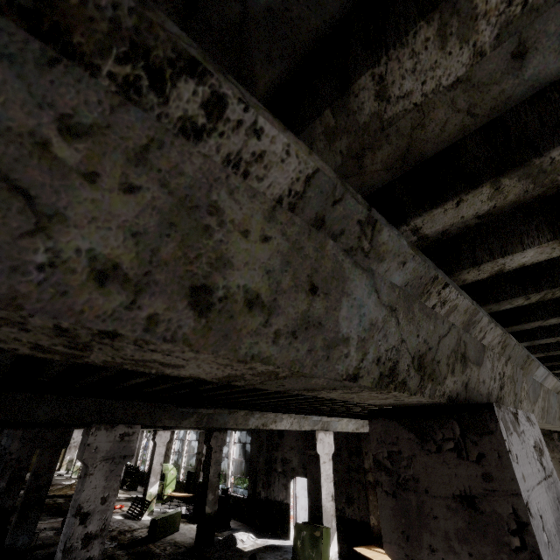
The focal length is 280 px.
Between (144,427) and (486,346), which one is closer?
(486,346)

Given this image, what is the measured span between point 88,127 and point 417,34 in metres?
0.61

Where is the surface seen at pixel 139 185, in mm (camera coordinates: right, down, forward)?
(-205, -137, 408)

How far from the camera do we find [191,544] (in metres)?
10.9

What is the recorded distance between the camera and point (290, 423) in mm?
8000

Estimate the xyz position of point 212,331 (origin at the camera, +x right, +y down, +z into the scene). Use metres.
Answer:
(-0.12, 0.09, 0.48)

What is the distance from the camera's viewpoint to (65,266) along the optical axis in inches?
14.0

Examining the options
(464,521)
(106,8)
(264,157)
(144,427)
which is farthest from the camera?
(144,427)

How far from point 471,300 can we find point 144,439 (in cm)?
3086

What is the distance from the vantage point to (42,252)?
34cm

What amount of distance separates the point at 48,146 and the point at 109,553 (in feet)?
49.4

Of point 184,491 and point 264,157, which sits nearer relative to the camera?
point 264,157

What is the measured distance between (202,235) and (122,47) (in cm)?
27

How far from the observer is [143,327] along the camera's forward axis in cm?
41

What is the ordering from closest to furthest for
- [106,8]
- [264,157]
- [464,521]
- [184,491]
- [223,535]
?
1. [106,8]
2. [264,157]
3. [464,521]
4. [223,535]
5. [184,491]

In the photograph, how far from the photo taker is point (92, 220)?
37 cm

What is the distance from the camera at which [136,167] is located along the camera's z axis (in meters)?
0.41

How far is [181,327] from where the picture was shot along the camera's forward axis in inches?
17.6

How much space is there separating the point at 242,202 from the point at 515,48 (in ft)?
2.64

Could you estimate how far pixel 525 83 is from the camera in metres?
0.77

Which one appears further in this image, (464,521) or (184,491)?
(184,491)

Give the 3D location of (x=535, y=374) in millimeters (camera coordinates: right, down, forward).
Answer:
(1955, 718, 2139)

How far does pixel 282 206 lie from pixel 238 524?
1768 cm
